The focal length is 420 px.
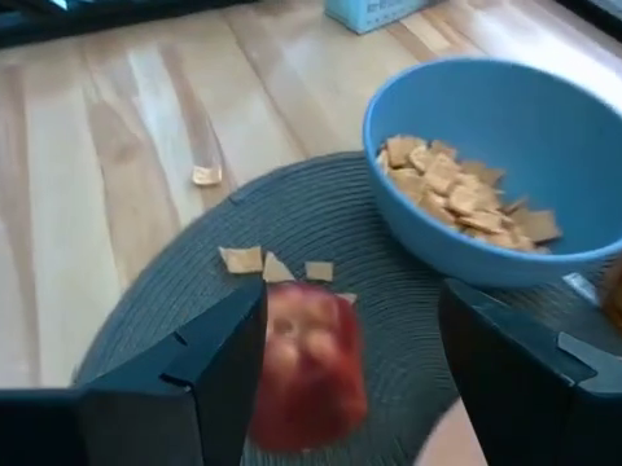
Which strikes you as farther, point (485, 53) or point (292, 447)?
point (485, 53)

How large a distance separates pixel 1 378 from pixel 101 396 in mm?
230

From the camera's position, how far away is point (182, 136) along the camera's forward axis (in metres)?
0.322

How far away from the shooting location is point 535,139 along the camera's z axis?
0.263 metres

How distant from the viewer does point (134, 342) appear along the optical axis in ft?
0.735

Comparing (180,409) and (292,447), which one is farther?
(292,447)

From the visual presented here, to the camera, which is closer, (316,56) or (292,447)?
(292,447)

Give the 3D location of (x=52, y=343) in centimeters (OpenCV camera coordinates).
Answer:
(-13.6, 5.8, 22.5)

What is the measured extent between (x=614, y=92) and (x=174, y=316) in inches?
15.90

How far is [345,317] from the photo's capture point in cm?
15.6

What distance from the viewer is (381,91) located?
0.236 metres

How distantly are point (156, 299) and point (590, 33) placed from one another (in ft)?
1.570

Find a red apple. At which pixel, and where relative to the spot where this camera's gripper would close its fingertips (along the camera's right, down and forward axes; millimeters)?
[305, 369], offset (-16, 28, 33)

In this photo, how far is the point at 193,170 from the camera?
0.982 ft

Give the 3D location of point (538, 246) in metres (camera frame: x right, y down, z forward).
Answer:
(0.135, 0.008, 0.244)

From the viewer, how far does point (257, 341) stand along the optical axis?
0.092 meters

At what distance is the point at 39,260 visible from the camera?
25.6cm

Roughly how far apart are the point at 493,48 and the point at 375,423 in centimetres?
36.5
